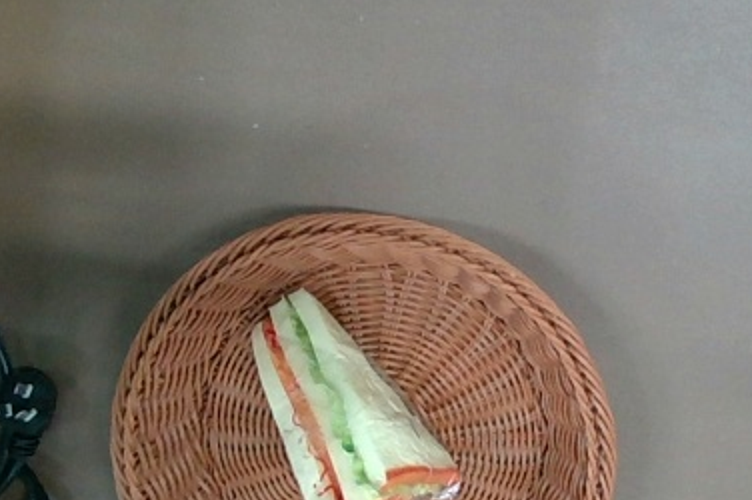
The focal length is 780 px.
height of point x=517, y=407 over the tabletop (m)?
0.016
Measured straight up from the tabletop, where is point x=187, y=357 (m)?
0.030
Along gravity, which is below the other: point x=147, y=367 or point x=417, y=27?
point x=417, y=27
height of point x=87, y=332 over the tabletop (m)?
0.000
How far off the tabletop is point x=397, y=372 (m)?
0.017
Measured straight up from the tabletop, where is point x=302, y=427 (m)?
0.091
